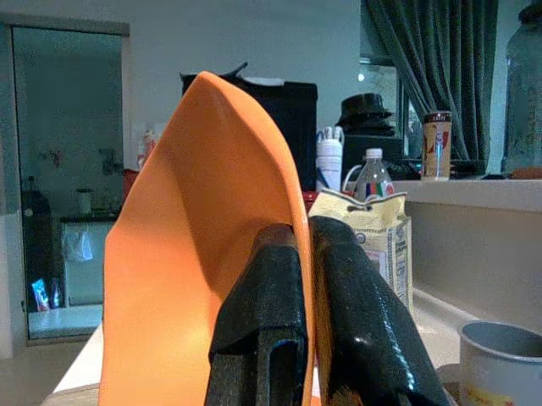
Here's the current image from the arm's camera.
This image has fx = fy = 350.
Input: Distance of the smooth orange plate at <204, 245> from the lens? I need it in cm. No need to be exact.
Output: About 16 cm from the camera.
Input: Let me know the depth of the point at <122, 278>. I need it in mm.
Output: Estimated at 163 mm.
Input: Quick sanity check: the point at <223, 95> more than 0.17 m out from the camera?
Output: Nope.
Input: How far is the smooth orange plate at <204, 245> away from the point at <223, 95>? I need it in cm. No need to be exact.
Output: The distance is about 8 cm.
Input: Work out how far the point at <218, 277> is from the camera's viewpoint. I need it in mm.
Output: Roughly 158 mm.
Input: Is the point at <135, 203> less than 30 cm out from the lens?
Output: Yep.
